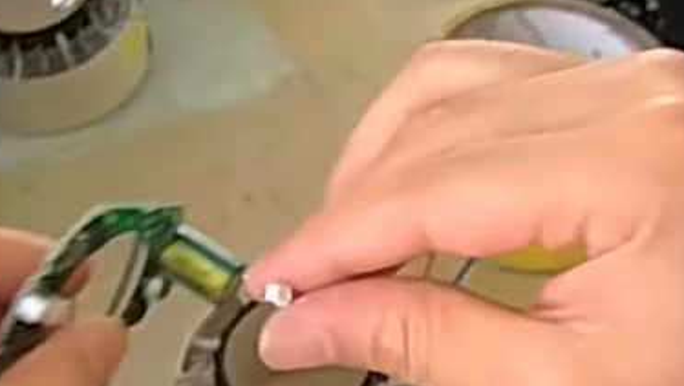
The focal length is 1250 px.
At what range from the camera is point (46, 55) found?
0.428m

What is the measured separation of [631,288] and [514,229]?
0.026 metres

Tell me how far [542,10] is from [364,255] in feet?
0.644

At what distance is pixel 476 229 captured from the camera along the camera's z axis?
24.3cm

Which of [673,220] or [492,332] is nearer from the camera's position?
[673,220]

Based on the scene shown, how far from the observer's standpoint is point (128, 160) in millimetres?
439

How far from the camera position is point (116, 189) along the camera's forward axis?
0.431 meters

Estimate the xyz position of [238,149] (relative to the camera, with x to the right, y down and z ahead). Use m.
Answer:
(-0.036, -0.016, 0.444)

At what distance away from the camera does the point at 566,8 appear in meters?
0.426

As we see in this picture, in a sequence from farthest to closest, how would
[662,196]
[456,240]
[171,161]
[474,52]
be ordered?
[171,161] > [474,52] > [456,240] > [662,196]

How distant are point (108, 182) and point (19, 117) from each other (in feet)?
0.126

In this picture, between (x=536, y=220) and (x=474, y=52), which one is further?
(x=474, y=52)

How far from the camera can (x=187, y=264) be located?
0.990 feet

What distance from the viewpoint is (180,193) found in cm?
43.0

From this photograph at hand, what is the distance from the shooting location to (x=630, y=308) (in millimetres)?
230

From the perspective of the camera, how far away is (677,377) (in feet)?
0.759

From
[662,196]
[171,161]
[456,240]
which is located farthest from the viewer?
[171,161]

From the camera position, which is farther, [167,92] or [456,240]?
[167,92]

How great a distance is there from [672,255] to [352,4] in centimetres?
28.6

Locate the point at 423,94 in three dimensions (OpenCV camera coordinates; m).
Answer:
(0.018, -0.022, 0.282)

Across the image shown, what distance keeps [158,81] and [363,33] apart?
8.0 cm

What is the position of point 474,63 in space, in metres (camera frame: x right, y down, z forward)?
(0.030, -0.030, 0.283)

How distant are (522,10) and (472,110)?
179 millimetres
